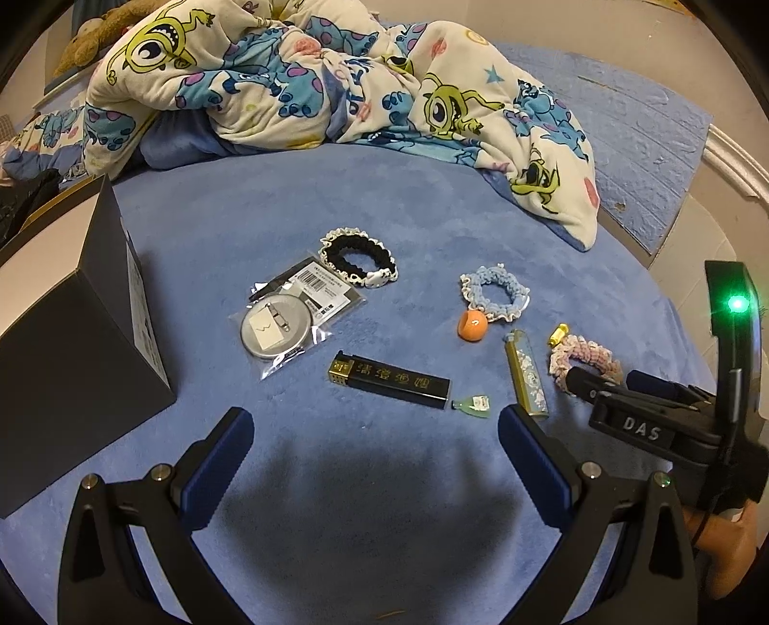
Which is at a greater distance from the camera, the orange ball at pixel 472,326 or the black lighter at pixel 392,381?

orange ball

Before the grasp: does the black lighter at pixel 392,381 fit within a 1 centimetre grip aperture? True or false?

False.

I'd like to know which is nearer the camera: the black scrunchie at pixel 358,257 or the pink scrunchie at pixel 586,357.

pink scrunchie

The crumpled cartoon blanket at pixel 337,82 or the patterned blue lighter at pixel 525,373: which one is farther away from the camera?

crumpled cartoon blanket

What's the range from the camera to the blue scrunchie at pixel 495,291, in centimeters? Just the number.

25.9

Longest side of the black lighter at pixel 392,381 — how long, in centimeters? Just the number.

7.9

